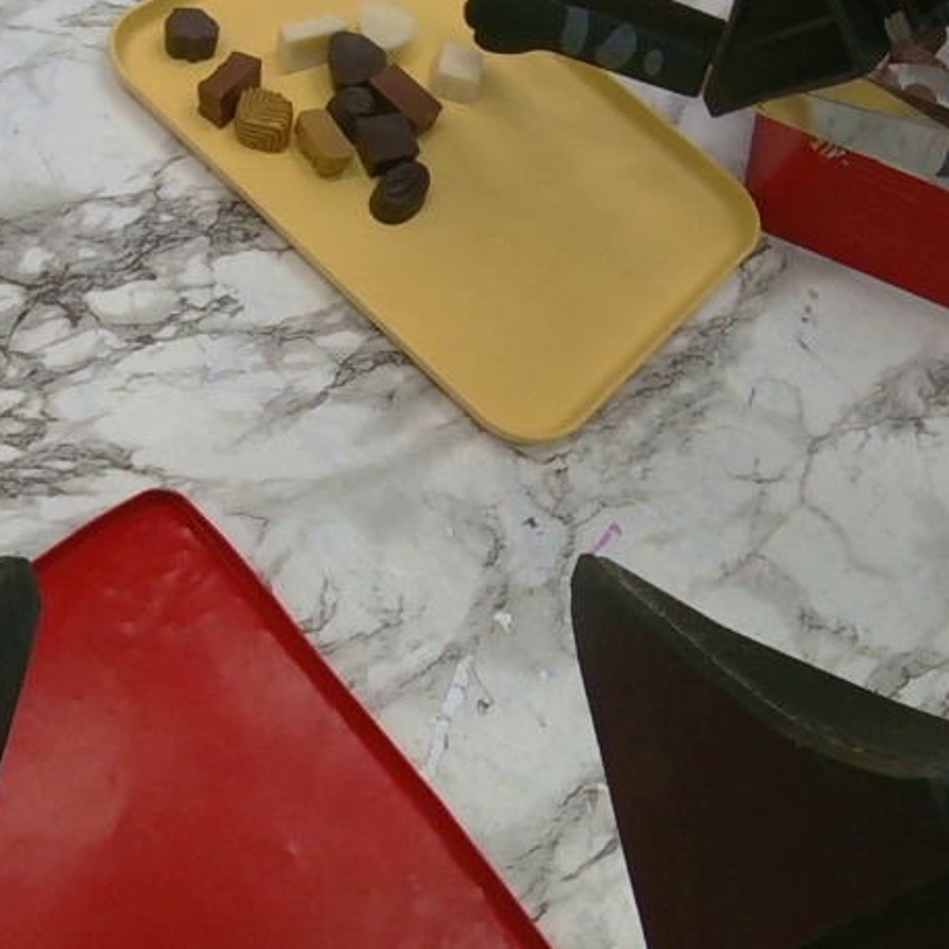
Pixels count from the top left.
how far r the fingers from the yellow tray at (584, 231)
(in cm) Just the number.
37.1
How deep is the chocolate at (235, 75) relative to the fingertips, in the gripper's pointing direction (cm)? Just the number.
34.6
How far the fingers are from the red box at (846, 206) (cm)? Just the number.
44.0
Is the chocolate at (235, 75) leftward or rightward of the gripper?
left
